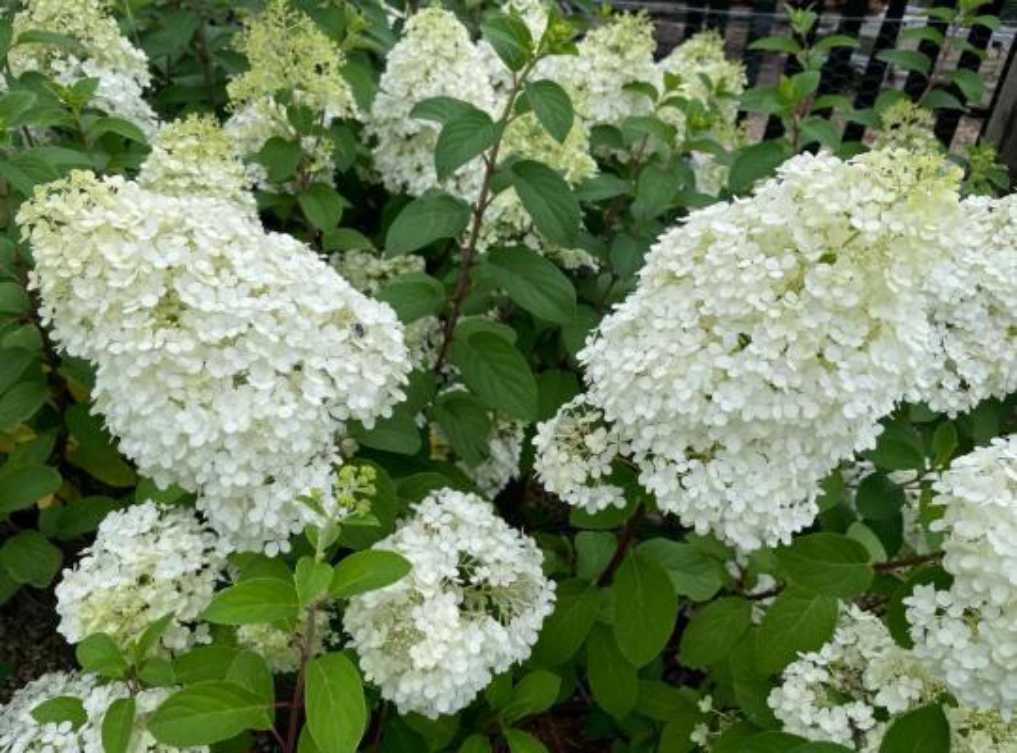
The distance between the lens and the green leaf located at column 208, row 714 is 82 cm.
The real width of the white flower cluster located at column 773, row 339 is roughly 17 cm.
From the lime-green flower cluster located at column 196, row 162 to the white flower cluster located at column 773, row 339 it is 48 cm.
Of the lime-green flower cluster located at column 196, row 162 and the white flower cluster located at column 773, row 339, the more distant from the viewpoint is the lime-green flower cluster.
